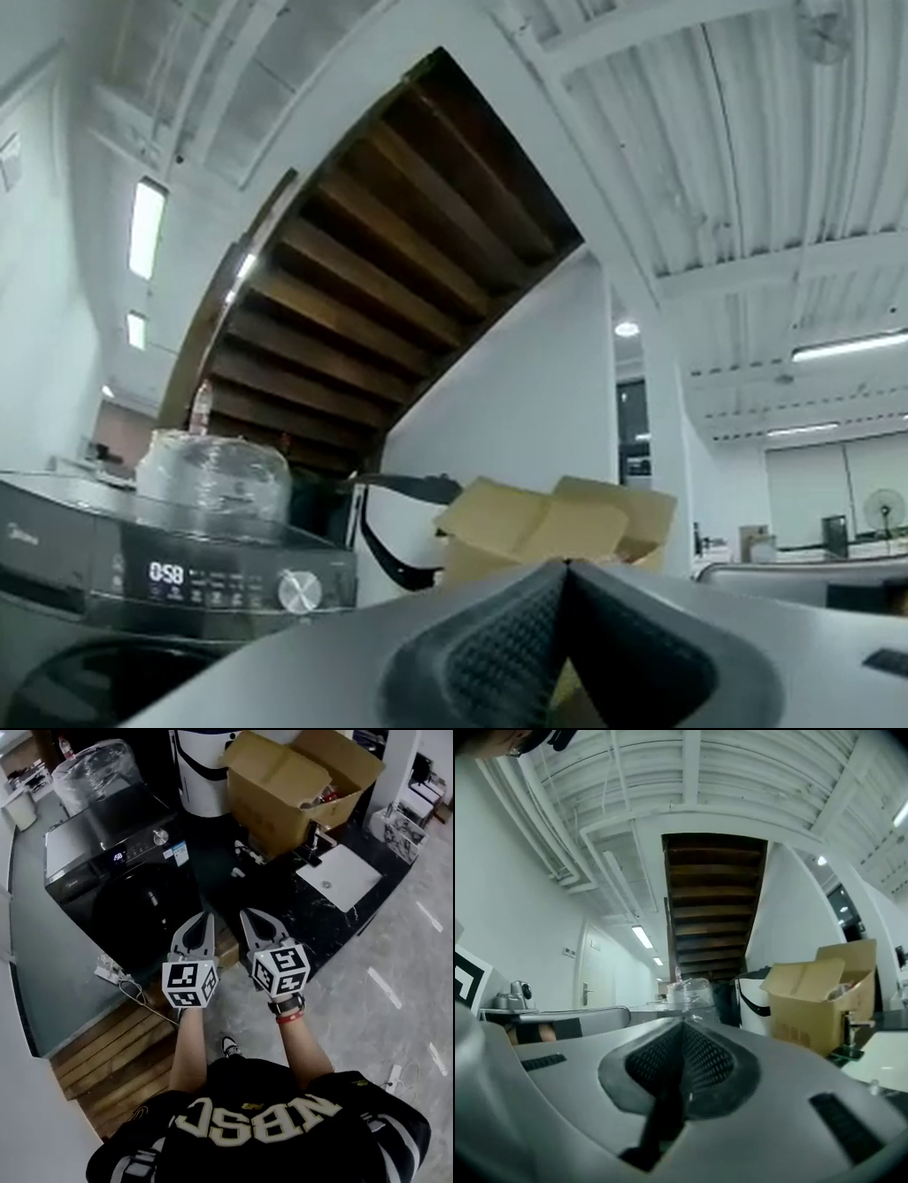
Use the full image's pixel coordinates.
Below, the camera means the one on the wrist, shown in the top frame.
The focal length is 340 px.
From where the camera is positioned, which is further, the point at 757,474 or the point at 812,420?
the point at 757,474

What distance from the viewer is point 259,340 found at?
174.9 centimetres

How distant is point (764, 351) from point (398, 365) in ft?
11.322

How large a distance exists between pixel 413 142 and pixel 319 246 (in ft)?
2.044

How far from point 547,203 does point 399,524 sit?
5.730ft

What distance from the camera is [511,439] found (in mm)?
1770

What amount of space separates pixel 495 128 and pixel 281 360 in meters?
1.655

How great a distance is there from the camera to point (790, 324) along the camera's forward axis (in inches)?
78.25

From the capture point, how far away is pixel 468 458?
6.327 feet

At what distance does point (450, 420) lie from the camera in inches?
84.77

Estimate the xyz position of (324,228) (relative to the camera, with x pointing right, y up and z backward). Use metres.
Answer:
(-0.630, 0.634, -1.609)

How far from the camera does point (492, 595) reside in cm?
7.9

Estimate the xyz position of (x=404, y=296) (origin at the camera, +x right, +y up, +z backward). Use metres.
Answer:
(-0.270, 0.368, -1.886)

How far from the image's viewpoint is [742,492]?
12.575 feet

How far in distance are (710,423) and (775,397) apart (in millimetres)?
1065

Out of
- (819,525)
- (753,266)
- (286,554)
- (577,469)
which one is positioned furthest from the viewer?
(819,525)

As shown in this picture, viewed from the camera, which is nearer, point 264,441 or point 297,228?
point 297,228

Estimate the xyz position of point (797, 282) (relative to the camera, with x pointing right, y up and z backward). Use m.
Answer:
(2.108, 0.606, -1.403)

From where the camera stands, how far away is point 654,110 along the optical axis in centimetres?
115.9

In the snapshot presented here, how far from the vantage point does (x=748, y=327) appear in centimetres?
223.3

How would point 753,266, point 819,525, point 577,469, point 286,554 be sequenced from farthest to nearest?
point 819,525
point 753,266
point 577,469
point 286,554

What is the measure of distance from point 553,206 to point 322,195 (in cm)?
114.9

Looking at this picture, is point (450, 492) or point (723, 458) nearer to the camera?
point (450, 492)
